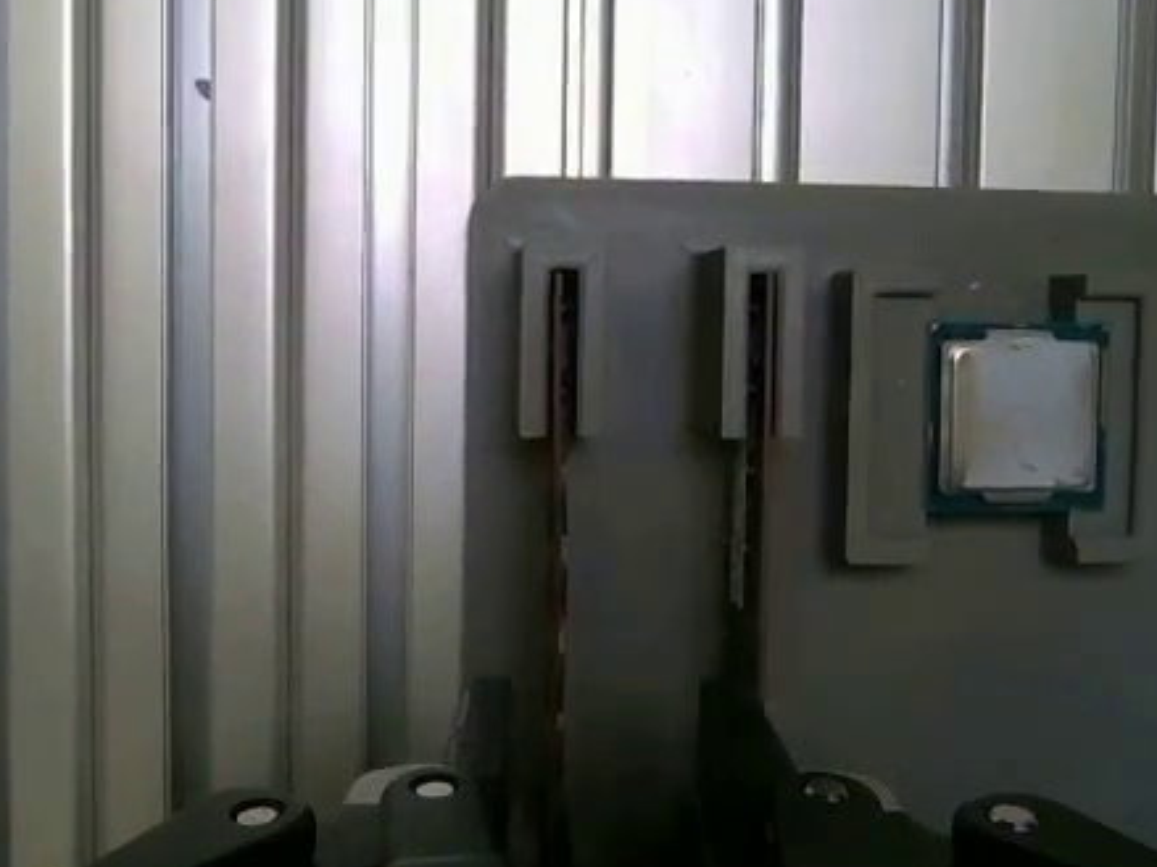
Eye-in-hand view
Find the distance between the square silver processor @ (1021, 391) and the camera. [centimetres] About 20.1cm
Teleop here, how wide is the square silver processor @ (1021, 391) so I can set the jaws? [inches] About 1.2in
